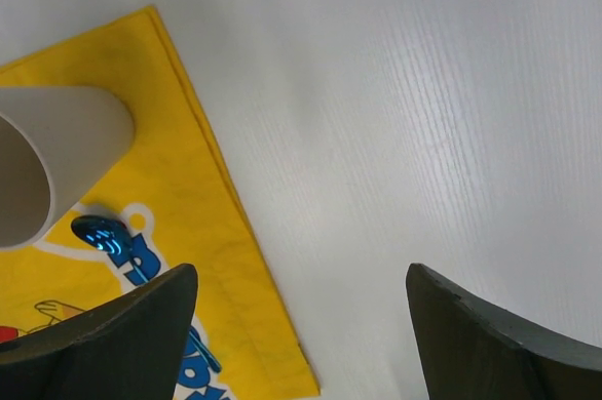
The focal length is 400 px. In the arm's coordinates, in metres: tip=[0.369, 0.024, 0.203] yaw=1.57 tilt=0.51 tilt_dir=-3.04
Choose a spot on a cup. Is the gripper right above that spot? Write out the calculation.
Cup: pixel (53, 140)
Going straight down, the gripper lands at: (316, 157)
Gap right in the picture ≈ -0.134 m
Gap up in the picture ≈ 0.033 m
Picture right, in the arm's axes = (cos(yaw), sin(yaw)) = (cos(1.57), sin(1.57)) = (0.001, 1.000)
Picture up, in the arm's axes = (-sin(yaw), cos(yaw)) = (-1.000, 0.001)
Move = gap right × picture right + gap up × picture up = -0.134 × (0.001, 1.000) + 0.033 × (-1.000, 0.001) = (-0.033, -0.134) m
New position = tip + move = (0.369, 0.024) + (-0.033, -0.134) = (0.336, -0.110) m
Length of the move = √((-0.033)² + (-0.134)²) = 0.138 m
Lined up (within 0.02 m)? 0.138 ≥ 0.02, so no
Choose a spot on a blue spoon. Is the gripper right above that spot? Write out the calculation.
Blue spoon: pixel (106, 234)
Going straight down, the gripper lands at: (316, 157)
Gap right in the picture ≈ -0.176 m
Gap up in the picture ≈ -0.066 m
Picture right, in the arm's axes = (cos(yaw), sin(yaw)) = (cos(1.57), sin(1.57)) = (0.001, 1.000)
Picture up, in the arm's axes = (-sin(yaw), cos(yaw)) = (-1.000, 0.001)
Move = gap right × picture right + gap up × picture up = -0.176 × (0.001, 1.000) + (-0.066) × (-1.000, 0.001) = (0.066, -0.176) m
New position = tip + move = (0.369, 0.024) + (0.066, -0.176) = (0.435, -0.152) m
Length of the move = √(0.066² + (-0.176)²) = 0.188 m
Lined up (within 0.02 m)? 0.188 ≥ 0.02, so no
